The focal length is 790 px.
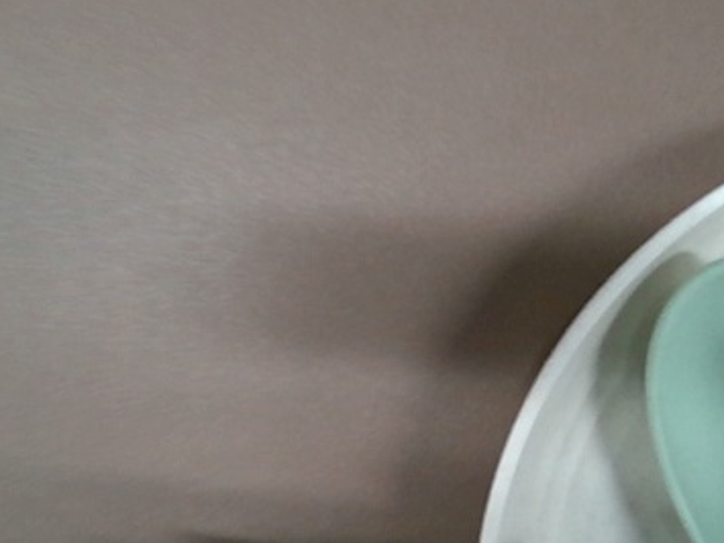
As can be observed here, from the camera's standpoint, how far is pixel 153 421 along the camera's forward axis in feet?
0.561

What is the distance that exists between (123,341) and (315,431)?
0.149 ft

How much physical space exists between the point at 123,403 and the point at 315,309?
0.046 metres

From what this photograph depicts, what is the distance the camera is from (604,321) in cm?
16.3

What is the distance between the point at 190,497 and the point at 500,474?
0.067m

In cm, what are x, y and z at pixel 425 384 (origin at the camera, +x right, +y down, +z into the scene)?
(1.4, 2.4, 16.8)

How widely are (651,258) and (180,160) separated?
0.099m

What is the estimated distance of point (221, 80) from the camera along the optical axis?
17.2 centimetres

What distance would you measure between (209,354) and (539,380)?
7.0 centimetres

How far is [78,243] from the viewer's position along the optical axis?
6.81 inches

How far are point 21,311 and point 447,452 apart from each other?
0.317 ft

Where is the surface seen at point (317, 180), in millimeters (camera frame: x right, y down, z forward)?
(-9, -19, 171)

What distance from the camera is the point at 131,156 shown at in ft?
0.567

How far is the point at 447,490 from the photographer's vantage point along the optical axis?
0.168m

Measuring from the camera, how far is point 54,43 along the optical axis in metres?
0.174

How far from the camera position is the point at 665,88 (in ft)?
0.551

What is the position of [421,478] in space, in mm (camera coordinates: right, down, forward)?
(13, 45, 168)

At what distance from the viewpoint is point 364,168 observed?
0.170 metres
